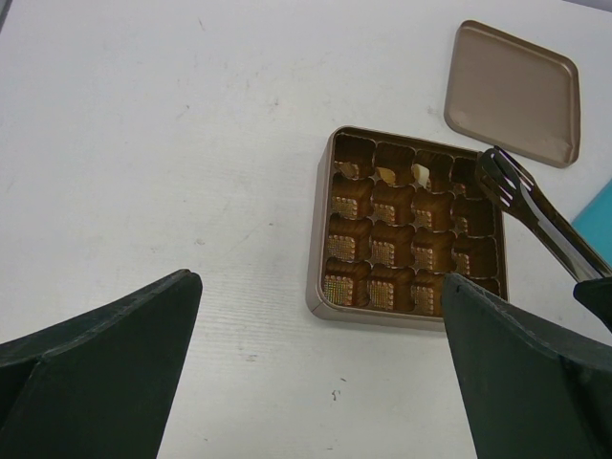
Estimate how far from the lens point column 488, row 142 is. (Unit: inches) Just the number. -> 19.7
Estimate how far from the lens the tin at column 379, row 317 is. (Unit: inches) Just the number. -> 14.5
Estimate how far from the lens point column 322, row 137 is. (Unit: inches) Just the number. -> 18.4
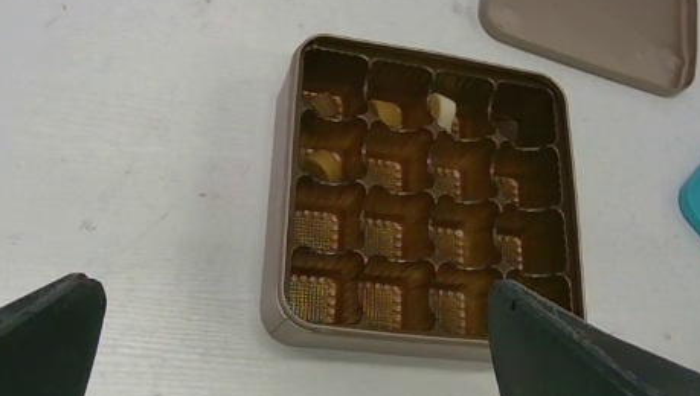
Estimate how far from the lens the tin at column 282, row 239 is. (Unit: inches) Just the number. -> 14.4
Estimate how far from the lens point column 160, row 29 is. (Unit: inches) Just the number. -> 17.4
Estimate how far from the lens point column 221, row 204 is. (Unit: inches) Just the number. -> 16.2
